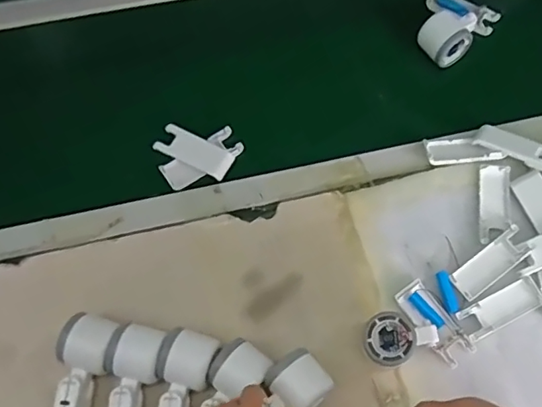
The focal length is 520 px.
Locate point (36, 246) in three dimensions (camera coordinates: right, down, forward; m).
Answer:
(-0.278, 0.053, 0.660)

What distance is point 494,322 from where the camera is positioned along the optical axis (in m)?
0.581

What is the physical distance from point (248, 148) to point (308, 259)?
0.165m

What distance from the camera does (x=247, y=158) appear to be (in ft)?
2.251

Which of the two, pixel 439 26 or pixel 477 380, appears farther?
pixel 439 26

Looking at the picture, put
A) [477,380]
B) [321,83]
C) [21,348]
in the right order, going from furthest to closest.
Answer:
1. [321,83]
2. [21,348]
3. [477,380]

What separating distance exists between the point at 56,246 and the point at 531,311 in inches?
22.51

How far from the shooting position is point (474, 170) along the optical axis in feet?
2.126

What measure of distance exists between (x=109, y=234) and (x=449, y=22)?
0.521m

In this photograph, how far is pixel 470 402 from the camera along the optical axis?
43.2 centimetres

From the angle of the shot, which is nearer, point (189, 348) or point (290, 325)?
point (189, 348)

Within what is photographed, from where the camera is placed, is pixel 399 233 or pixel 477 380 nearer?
pixel 477 380

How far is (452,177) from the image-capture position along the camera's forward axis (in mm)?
654

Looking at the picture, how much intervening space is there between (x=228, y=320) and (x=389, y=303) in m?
0.193

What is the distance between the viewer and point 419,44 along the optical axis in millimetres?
720

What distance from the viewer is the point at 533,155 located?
0.636 metres

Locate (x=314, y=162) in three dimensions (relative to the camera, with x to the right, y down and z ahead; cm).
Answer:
(5.8, -5.2, 68.1)

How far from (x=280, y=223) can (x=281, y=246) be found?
0.029 metres

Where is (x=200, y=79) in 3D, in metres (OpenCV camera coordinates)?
(-0.088, -0.159, 0.703)

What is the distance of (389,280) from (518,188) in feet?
0.673

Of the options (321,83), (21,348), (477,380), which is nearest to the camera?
(477,380)

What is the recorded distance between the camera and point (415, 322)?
0.589 m

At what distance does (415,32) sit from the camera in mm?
724
